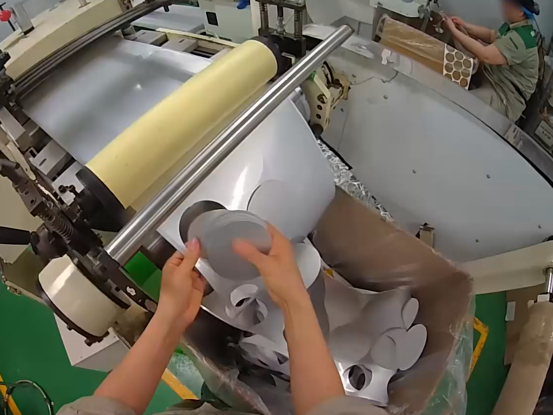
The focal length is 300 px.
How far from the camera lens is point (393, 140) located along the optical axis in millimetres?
700

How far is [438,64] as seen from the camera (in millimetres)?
1341

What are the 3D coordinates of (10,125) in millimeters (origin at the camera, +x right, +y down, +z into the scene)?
(-364, -125, 291)

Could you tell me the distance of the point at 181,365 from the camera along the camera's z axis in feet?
3.740

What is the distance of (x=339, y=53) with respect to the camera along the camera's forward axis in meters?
0.625

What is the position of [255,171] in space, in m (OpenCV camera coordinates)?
(-0.033, -0.059, 0.495)

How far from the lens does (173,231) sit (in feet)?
1.322

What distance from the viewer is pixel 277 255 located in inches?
15.64

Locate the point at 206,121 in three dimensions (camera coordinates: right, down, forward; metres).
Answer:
(-0.094, -0.123, 0.407)

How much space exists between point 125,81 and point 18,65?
26.0cm

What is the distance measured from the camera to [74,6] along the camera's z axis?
0.618 m

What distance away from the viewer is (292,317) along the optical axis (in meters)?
0.383

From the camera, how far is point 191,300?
14.84 inches
